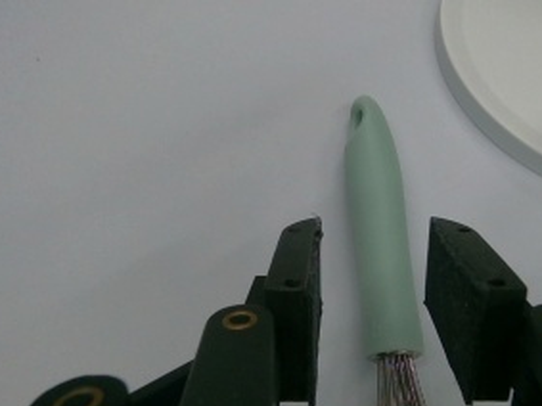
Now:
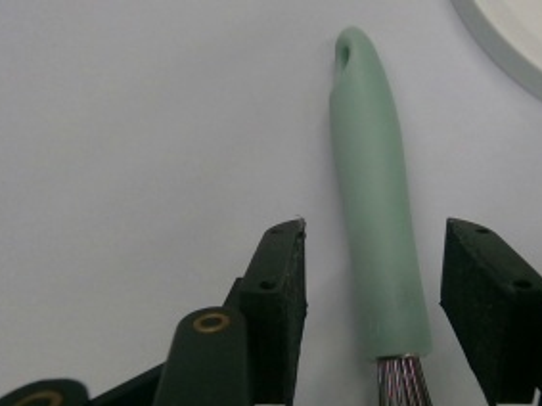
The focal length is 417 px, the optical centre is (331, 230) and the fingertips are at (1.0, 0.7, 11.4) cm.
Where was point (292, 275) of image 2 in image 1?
[314, 273]
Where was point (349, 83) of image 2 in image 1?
[361, 138]
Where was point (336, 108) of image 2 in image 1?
[349, 157]
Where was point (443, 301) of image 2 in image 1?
[427, 300]
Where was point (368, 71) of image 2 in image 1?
[377, 130]
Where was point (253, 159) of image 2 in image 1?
[277, 194]
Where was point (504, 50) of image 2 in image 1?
[489, 122]
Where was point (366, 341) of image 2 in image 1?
[367, 340]
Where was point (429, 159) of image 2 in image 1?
[424, 202]
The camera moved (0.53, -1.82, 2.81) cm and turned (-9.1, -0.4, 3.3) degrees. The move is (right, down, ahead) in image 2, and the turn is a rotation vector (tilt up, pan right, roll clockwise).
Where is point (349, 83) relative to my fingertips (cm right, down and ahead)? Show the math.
Same point in image 1: (361, 138)
Lens distortion: small
With the camera's turn undone = (361, 138) rotated by (9.1, 0.4, -3.3) degrees = (358, 64)
Disparity in y = 64 - 83 = -19 px
Pixels from centre = 64 - 230 = -166 px
Depth = (focal length × move down - pixels from centre × move ahead) / disparity = (417 × (-1.82) - (-166) × 2.81) / (-19) = (-758.94 - (-466.46)) / (-19) = -292.48 / (-19) = 15.4 cm
Right of the camera = (x - centre x) × depth / focal length = (349 - 331) × 15.4 / 417 = 0.7 cm
Down from the camera = (y - centre y) × depth / focal length = (83 - 230) × 15.4 / 417 = -5.4 cm
Offset = (right, down, depth) - fingertips = (0.7, -5.4, 15.4) - (1.0, 0.7, 11.4) = (-0.3, -6.1, 4.0) cm
Would closing now pinch that exact spot? no
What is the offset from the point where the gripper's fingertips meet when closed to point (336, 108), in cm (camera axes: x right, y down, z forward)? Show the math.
Same point in image 1: (349, 157)
Lens distortion: small
With the camera's turn undone = (349, 157) rotated by (9.1, 0.4, -3.3) degrees = (346, 85)
Disparity in y = 85 - 108 = -23 px
Pixels from centre = 85 - 230 = -145 px
Depth = (focal length × move down - pixels from centre × move ahead) / disparity = (417 × (-1.82) - (-145) × 2.81) / (-23) = (-758.94 - (-407.45)) / (-23) = -351.49 / (-23) = 15.3 cm
Right of the camera = (x - centre x) × depth / focal length = (336 - 331) × 15.3 / 417 = 0.2 cm
Down from the camera = (y - centre y) × depth / focal length = (108 - 230) × 15.3 / 417 = -4.5 cm
Offset = (right, down, depth) - fingertips = (0.2, -4.5, 15.3) - (1.0, 0.7, 11.4) = (-0.8, -5.2, 3.9) cm
Would closing now pinch that exact spot? no
